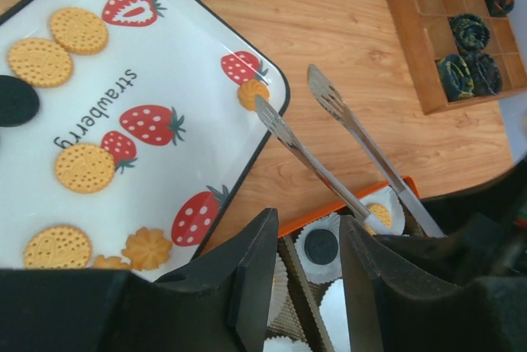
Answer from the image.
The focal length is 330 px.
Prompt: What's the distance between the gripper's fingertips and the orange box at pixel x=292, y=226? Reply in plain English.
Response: From the end effector fingertips to the orange box it is 0.229m.

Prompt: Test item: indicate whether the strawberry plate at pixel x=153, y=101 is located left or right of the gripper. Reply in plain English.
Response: Aligning the TCP with the strawberry plate requires a shift to the left.

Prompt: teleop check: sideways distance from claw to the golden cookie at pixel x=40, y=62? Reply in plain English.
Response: The lateral shift required before the jaws line up with the golden cookie at pixel x=40, y=62 is 0.255m to the left.

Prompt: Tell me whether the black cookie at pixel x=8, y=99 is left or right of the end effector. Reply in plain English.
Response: To grasp the black cookie at pixel x=8, y=99, the jaws have to slide left.

